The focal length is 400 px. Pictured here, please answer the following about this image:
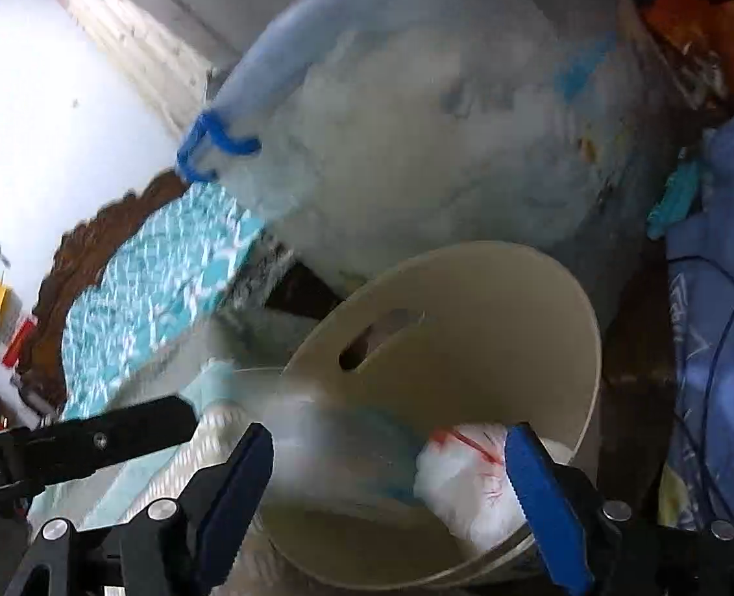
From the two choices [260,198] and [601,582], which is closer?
[601,582]

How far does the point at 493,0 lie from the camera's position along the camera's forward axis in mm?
186

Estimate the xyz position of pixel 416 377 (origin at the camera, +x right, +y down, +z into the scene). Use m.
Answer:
(0.040, 0.064, 0.318)

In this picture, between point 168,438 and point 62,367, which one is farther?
point 62,367

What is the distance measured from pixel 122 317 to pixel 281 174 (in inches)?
57.48

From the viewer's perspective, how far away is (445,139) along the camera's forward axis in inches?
8.50

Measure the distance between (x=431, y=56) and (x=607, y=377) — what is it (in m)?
0.330

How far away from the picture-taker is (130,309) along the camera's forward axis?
1.447 metres

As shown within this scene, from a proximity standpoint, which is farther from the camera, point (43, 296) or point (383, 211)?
point (43, 296)

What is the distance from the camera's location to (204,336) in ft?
1.489

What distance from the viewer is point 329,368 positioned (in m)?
0.299

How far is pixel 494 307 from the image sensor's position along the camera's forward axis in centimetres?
26.3

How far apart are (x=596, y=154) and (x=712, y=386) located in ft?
0.711

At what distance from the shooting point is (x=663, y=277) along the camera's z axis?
35.3cm

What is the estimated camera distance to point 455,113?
20.0 cm

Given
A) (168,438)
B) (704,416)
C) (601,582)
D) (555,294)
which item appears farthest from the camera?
(704,416)

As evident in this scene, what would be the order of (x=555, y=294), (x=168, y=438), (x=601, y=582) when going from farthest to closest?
(x=555, y=294) > (x=168, y=438) > (x=601, y=582)

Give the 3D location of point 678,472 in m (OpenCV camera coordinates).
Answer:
(0.247, 0.132, 0.222)

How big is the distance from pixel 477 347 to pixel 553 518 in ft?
0.747

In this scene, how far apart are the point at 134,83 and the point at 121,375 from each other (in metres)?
2.228

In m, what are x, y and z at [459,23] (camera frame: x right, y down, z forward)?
(0.048, -0.153, 0.179)

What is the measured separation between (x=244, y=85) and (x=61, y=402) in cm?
249.0

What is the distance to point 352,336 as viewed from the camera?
0.305 meters
